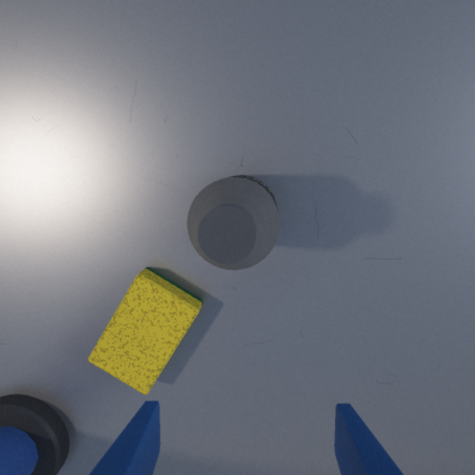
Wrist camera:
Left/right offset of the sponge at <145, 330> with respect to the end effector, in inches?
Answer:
Probably 3.2 inches to the left.
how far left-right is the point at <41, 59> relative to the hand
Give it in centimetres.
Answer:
Roughly 16.4 centimetres to the left.
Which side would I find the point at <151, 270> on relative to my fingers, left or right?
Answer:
Going by the photo, left.
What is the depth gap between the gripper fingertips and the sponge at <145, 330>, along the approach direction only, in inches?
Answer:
That'd be 8.7 inches.
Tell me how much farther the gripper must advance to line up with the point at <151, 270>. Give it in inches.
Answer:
9.5 inches along the approach axis.
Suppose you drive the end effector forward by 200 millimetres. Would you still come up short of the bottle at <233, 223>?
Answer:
no
